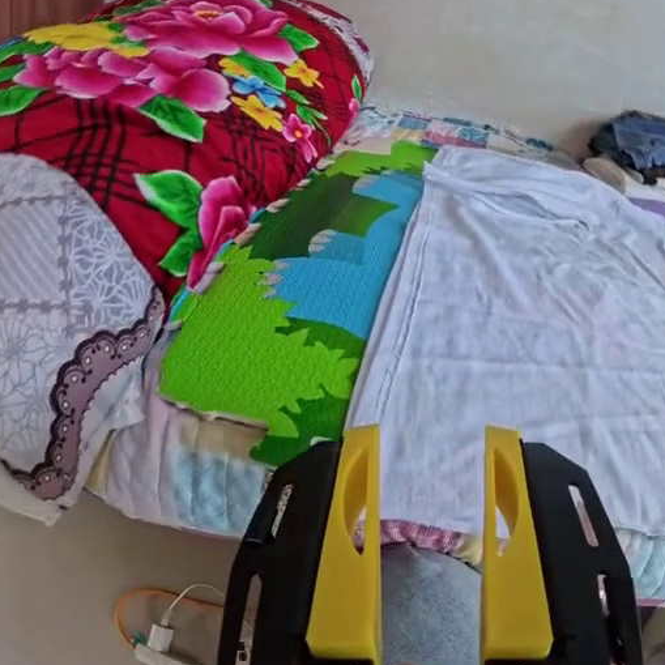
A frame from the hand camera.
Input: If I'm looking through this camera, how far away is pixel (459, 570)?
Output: around 0.24 meters
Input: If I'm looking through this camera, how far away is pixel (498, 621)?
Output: around 0.05 meters
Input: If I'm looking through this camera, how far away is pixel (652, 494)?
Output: around 0.21 meters
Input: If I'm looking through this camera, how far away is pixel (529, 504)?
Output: around 0.07 meters
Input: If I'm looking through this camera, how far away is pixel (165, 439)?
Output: around 0.31 meters
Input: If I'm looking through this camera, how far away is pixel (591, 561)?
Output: around 0.05 meters
